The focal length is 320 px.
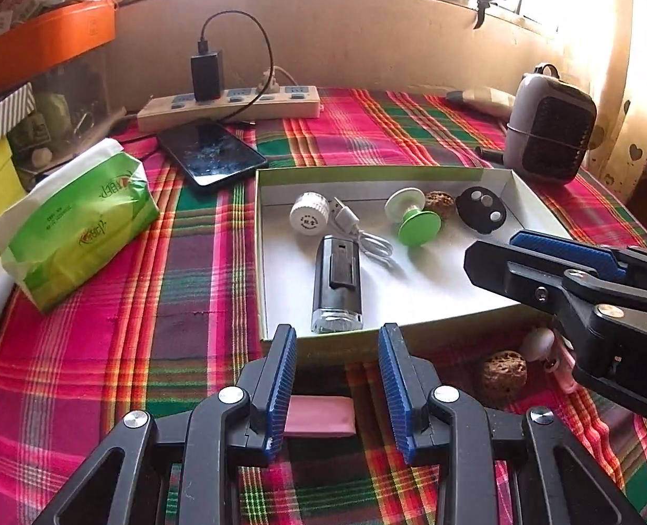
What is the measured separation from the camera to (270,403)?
0.259ft

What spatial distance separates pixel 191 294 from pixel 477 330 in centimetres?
17.9

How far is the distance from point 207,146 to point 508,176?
311 millimetres

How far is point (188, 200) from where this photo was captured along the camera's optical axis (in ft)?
0.862

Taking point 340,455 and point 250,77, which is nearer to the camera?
point 340,455

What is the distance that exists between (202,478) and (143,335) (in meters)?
0.149

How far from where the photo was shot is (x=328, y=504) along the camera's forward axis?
0.391 feet

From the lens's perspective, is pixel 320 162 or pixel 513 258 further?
pixel 320 162

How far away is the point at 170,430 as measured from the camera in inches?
2.73

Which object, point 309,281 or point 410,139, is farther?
point 410,139

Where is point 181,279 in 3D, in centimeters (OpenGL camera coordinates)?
(-9.7, -1.2, -20.5)

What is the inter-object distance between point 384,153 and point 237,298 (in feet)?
0.752

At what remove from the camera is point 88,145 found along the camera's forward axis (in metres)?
0.347

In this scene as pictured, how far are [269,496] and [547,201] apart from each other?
0.382m

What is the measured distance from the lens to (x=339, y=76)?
20.13 inches

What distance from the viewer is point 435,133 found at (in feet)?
1.294

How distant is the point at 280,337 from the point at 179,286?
0.401 ft

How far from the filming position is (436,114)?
0.455 meters

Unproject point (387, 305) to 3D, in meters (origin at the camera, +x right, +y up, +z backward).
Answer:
(0.040, -0.027, -0.198)

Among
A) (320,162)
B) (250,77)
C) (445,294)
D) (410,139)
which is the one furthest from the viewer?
(250,77)

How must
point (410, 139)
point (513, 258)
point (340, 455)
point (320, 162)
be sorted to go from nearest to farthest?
point (513, 258) → point (340, 455) → point (320, 162) → point (410, 139)

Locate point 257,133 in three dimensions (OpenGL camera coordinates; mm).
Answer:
(-79, 151, -355)

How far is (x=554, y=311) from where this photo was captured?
0.259 feet
